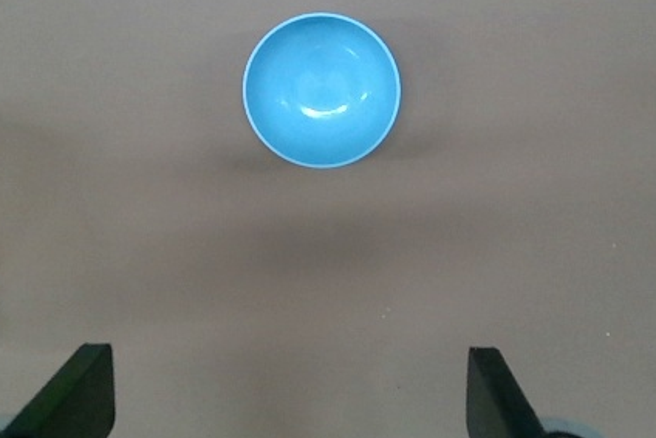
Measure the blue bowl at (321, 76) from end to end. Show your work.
Real size ≈ 13.5 cm
Edge pixels: (243, 90), (399, 90)
Size in the image = 399 - 243 = 156 px
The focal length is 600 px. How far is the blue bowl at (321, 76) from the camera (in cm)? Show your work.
Depth = focal length * real size / size in the image = 600 * 13.5 / 156 = 51.9 cm
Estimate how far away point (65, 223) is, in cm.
59.4
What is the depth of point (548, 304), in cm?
60.9
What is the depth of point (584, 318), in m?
0.612
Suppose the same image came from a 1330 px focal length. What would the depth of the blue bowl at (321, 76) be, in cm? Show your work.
Depth = focal length * real size / size in the image = 1330 * 13.5 / 156 = 115.1 cm
